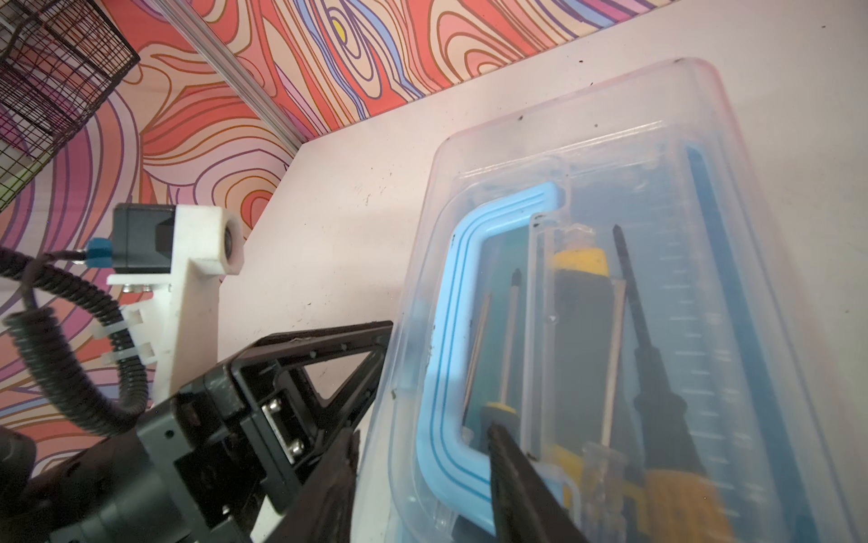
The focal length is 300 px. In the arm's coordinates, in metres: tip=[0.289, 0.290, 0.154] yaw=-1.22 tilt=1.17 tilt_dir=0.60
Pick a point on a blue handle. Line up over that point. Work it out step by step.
Blue handle: at (449, 329)
Going straight down, the gripper lands at: (526, 476)
Error right in the image ≈ 0.004 m
Error up in the image ≈ 0.046 m
Image right, in the arm's axes = (cos(yaw), sin(yaw)) = (cos(-1.22), sin(-1.22)) = (0.344, -0.939)
Image up, in the arm's axes = (-sin(yaw), cos(yaw)) = (0.939, 0.344)
Move = error right × image right + error up × image up = 0.004 × (0.344, -0.939) + 0.046 × (0.939, 0.344) = (0.045, 0.012) m
Target = tip + move = (0.289, 0.290) + (0.045, 0.012) = (0.334, 0.302) m
Distance to move = √(0.045² + 0.012²) = 0.047 m
Lined up before moving (within 0.02 m)? 0.047 ≥ 0.02, so no
